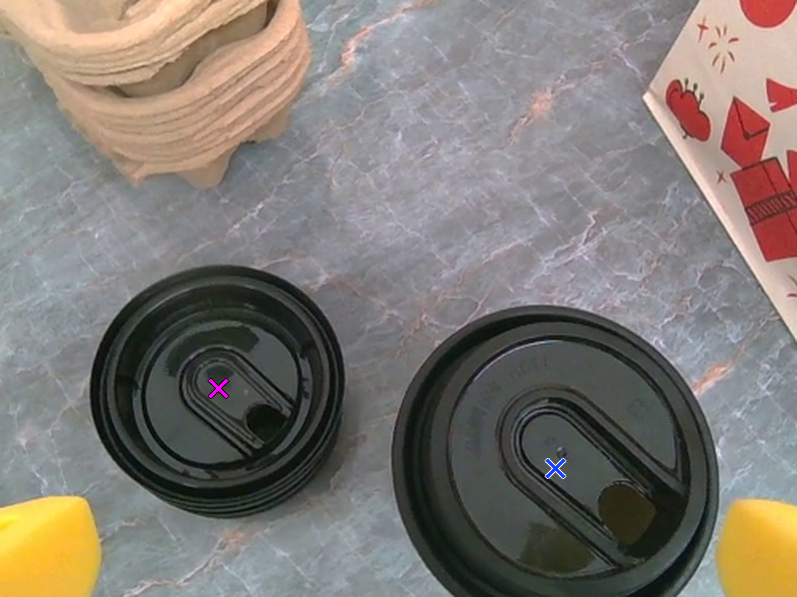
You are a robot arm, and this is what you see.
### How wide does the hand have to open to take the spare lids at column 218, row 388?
about 89 mm

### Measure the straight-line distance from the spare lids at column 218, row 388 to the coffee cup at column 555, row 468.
about 137 mm

